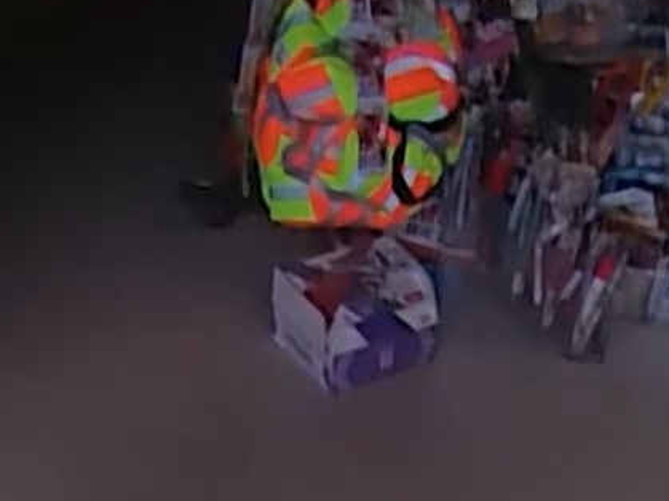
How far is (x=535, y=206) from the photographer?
1277 mm

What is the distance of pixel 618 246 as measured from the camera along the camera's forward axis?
4.421ft

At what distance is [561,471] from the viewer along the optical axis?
4.713ft

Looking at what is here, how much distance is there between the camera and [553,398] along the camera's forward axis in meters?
1.38

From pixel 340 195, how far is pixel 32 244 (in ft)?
1.38

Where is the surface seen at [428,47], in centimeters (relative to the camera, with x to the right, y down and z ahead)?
(9.8, -21.0, 123.6)

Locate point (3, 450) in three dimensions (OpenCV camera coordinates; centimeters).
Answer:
(-39.5, 24.0, 141.2)

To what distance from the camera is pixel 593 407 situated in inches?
54.67

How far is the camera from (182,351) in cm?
140.1

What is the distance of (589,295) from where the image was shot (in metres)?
1.32

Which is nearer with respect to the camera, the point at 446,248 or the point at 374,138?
the point at 374,138

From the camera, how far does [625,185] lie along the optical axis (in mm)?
1387

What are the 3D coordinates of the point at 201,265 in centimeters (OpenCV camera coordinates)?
(-15.5, 1.9, 139.2)

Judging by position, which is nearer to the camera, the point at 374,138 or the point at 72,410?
the point at 374,138

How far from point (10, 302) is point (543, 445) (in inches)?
25.97

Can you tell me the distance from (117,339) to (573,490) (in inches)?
23.18

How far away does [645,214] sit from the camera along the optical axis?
4.495ft

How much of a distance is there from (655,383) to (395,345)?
1.110ft

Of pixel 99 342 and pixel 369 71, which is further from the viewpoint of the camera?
pixel 99 342

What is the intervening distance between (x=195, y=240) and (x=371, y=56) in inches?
15.21

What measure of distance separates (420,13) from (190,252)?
1.312ft
